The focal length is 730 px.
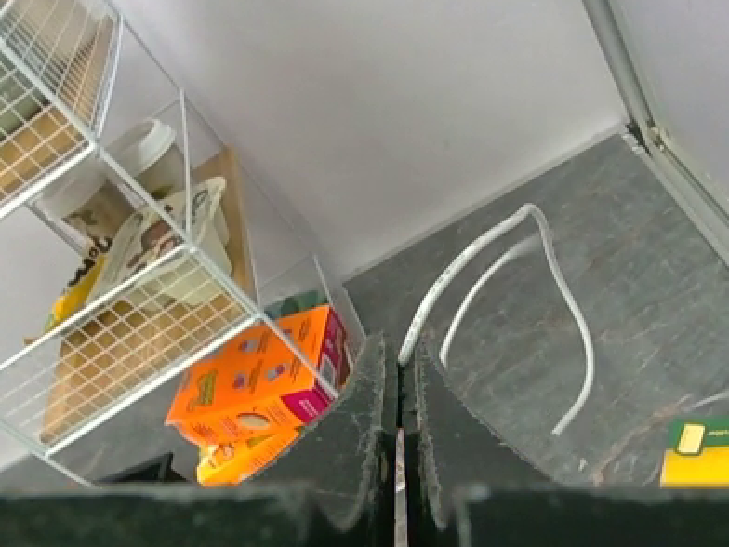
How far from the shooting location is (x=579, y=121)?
85.0cm

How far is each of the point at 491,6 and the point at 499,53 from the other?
0.171ft

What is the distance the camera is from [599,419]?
1.938ft

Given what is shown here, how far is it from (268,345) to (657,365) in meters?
0.339

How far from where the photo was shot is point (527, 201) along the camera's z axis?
0.831 m

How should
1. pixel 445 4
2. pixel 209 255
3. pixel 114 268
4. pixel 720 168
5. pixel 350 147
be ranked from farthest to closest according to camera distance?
pixel 350 147 → pixel 445 4 → pixel 720 168 → pixel 114 268 → pixel 209 255

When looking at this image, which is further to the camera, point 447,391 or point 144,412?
point 144,412

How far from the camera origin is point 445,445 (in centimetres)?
9.0

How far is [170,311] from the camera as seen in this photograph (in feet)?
1.842

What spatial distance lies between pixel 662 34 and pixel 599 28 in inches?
5.69

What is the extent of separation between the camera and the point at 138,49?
75.7 cm

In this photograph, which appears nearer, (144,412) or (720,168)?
(720,168)

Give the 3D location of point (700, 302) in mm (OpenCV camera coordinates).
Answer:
(291, 25, 611)

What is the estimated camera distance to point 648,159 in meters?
0.771

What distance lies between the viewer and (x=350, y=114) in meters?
0.824

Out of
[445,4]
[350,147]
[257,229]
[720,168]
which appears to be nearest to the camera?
[720,168]

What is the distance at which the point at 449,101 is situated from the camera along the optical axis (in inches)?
32.43

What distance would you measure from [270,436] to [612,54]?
0.544 m

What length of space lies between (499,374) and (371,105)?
13.34 inches

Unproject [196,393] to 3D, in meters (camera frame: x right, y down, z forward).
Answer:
(-0.151, 0.108, 0.667)

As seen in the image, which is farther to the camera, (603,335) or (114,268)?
(603,335)

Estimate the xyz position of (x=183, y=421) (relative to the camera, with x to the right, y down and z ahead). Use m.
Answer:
(-0.158, 0.129, 0.648)

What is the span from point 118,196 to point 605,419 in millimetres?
473
